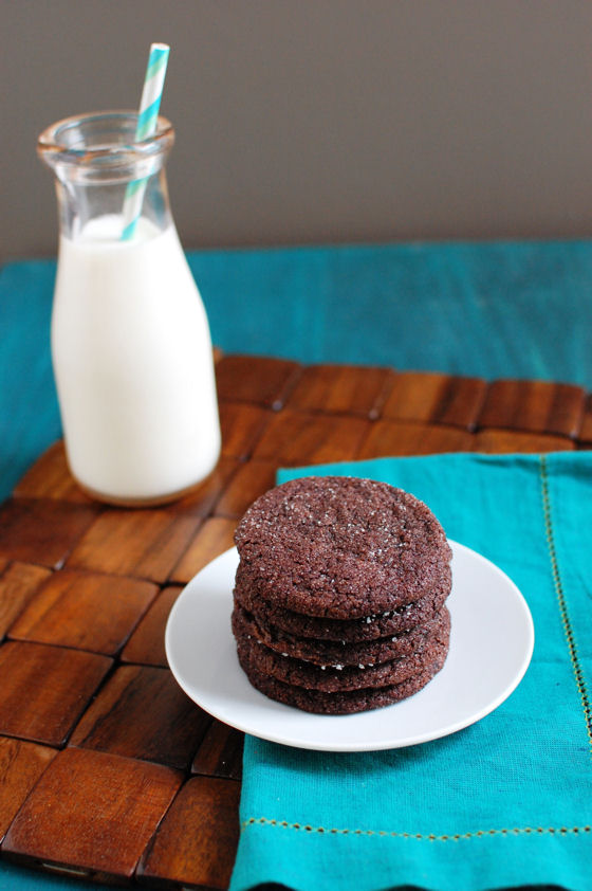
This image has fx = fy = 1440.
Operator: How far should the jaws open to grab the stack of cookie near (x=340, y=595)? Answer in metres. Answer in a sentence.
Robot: The stack of cookie near (x=340, y=595) is approximately 0.074m in width.
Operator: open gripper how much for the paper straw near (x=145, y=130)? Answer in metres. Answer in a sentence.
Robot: To grasp the paper straw near (x=145, y=130), the gripper must open about 0.006m.
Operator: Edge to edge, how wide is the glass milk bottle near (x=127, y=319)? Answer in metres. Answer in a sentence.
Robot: Edge to edge, the glass milk bottle near (x=127, y=319) spans 0.059m.
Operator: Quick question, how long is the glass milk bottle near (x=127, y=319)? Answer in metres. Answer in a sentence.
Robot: Lengthwise, the glass milk bottle near (x=127, y=319) comes in at around 0.153m.
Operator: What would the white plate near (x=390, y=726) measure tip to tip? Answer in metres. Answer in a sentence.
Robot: Tip to tip, the white plate near (x=390, y=726) measures about 0.116m.
